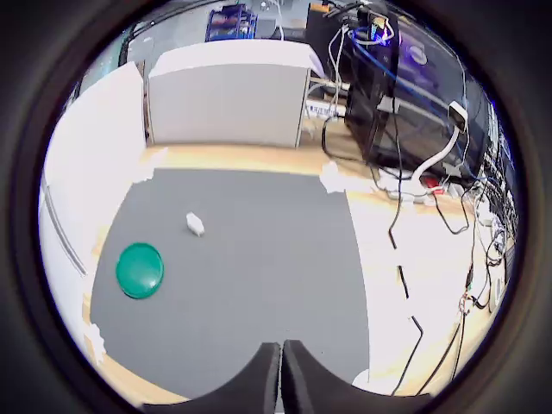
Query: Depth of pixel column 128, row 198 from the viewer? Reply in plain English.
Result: It's about 352 mm away.
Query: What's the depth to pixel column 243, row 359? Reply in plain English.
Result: The depth is 208 mm.
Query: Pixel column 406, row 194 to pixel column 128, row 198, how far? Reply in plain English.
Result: About 512 mm.
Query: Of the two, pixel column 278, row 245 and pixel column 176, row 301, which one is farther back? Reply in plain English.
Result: Pixel column 278, row 245 is more distant.
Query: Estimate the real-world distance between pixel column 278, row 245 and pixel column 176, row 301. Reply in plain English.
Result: Roughly 153 mm.
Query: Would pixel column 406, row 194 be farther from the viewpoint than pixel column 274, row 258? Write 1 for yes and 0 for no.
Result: 1
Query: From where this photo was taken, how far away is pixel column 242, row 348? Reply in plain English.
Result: Looks like 218 mm.
